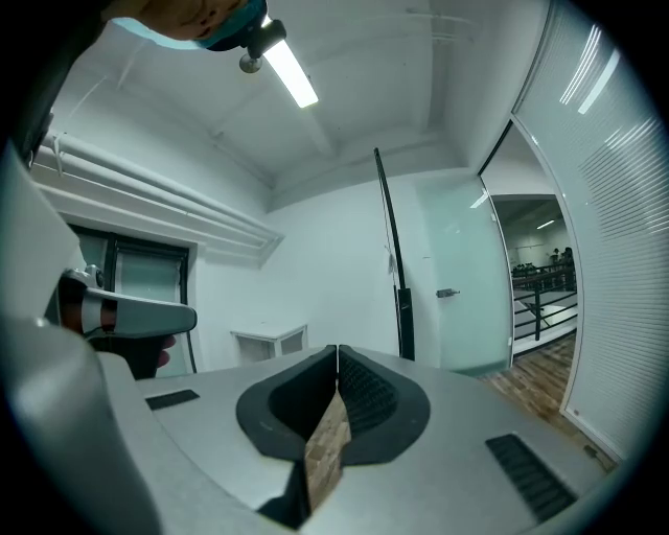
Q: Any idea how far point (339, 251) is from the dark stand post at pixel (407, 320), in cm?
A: Approximately 158.5 centimeters
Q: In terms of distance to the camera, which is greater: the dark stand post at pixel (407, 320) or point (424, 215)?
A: Point (424, 215)
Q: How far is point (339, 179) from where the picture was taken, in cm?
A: Approximately 222.4 centimeters
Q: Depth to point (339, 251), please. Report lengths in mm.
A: Approximately 1971 millimeters
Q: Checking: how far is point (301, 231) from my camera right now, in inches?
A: Approximately 86.8 inches
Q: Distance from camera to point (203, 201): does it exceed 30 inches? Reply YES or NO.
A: YES
